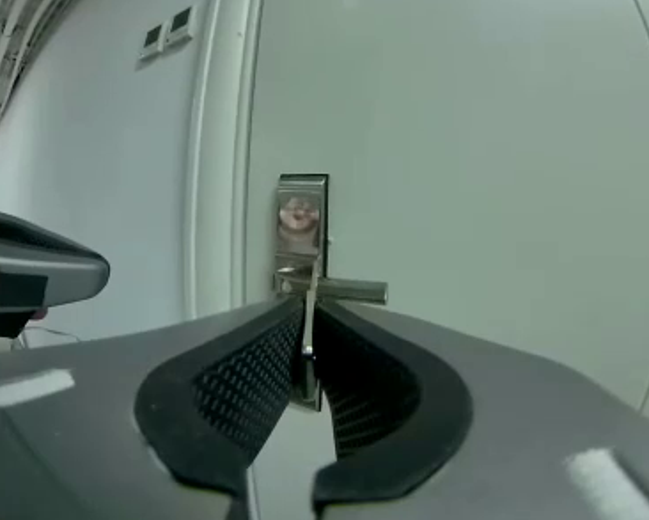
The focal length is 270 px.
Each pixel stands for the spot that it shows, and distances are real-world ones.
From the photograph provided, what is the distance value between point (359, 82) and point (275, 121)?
0.123m

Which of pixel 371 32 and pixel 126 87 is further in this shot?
pixel 126 87

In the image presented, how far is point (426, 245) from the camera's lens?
0.913 ft

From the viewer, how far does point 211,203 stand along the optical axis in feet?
1.220

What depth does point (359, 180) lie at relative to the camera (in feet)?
0.957

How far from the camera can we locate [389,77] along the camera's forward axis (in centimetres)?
25.2

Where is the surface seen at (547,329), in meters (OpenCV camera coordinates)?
(0.231, 0.087, 0.246)

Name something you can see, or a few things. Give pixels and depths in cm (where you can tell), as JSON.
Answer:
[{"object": "key", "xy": [305, 343]}, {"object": "lock plate", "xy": [302, 219], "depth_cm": 32.1}]

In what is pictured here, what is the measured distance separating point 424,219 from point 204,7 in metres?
0.550

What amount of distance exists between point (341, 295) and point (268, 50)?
0.349m

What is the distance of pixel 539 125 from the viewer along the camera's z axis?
0.676 feet

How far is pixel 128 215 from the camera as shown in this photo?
49.7 cm

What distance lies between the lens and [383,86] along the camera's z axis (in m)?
0.257

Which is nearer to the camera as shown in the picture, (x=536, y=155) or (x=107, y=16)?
(x=536, y=155)

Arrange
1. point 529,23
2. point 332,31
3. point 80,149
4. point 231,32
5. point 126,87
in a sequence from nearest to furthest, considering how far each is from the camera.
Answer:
point 529,23
point 332,31
point 231,32
point 126,87
point 80,149

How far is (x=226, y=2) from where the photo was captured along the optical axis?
29.8 cm

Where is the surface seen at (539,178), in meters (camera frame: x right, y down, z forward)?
(0.218, -0.068, 0.220)

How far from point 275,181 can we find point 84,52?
1078 mm
